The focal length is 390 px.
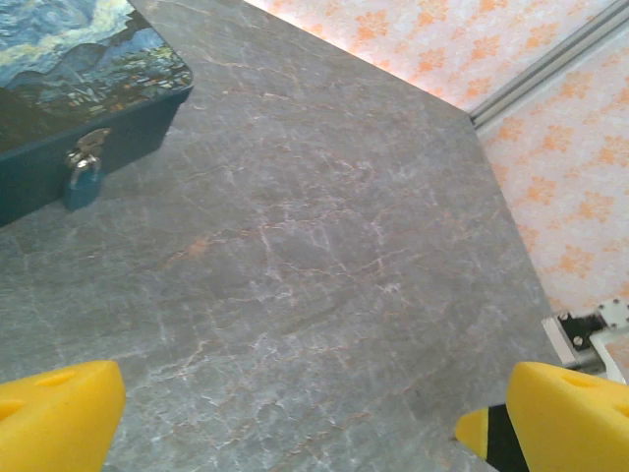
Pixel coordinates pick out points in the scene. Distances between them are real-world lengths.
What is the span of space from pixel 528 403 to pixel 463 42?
689 mm

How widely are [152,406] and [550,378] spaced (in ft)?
0.723

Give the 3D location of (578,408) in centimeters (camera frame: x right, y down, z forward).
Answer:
(5.0, 3.2, 7.1)

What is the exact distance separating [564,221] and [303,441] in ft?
2.034

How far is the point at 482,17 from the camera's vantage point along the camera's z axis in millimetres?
599

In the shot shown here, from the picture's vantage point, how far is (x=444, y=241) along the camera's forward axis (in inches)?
19.61

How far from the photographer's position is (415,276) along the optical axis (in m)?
0.430

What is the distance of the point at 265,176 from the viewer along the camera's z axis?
1.198 feet

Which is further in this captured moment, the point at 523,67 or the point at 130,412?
the point at 523,67

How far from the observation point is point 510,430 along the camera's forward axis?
0.261 meters

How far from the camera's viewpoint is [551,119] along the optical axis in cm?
70.2

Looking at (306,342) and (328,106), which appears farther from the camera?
(328,106)

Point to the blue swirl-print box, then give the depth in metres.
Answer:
(69, 59), 0.212 metres

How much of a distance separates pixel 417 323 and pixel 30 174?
1.138 ft

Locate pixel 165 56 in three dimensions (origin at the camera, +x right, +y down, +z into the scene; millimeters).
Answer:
(-96, -120, 255)

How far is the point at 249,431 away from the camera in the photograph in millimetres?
256

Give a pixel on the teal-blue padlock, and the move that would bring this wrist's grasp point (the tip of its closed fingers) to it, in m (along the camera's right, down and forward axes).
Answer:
(83,185), offset (-0.142, -0.067, 0.145)

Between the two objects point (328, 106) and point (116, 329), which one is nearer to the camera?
point (116, 329)

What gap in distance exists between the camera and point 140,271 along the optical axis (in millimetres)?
260
